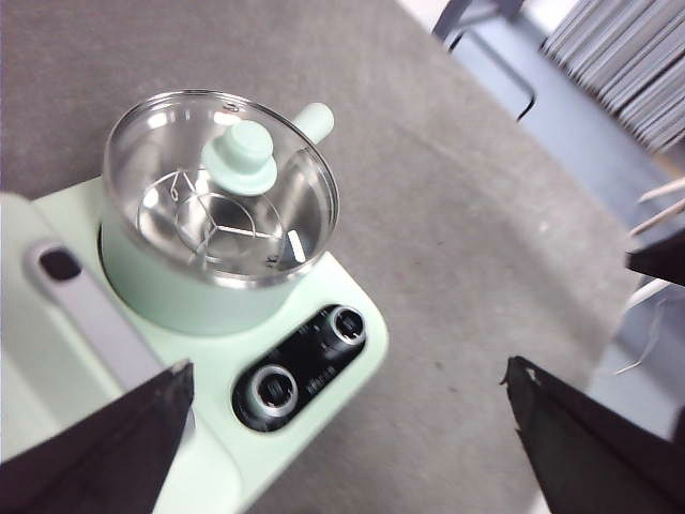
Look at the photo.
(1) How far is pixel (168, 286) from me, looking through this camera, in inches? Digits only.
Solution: 11.8
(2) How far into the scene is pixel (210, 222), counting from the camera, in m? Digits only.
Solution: 0.376
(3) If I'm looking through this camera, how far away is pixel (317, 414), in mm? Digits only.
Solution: 367
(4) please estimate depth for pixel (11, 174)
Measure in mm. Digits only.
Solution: 416
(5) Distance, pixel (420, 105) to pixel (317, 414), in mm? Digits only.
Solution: 536
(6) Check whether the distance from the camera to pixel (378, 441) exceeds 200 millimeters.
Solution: Yes.
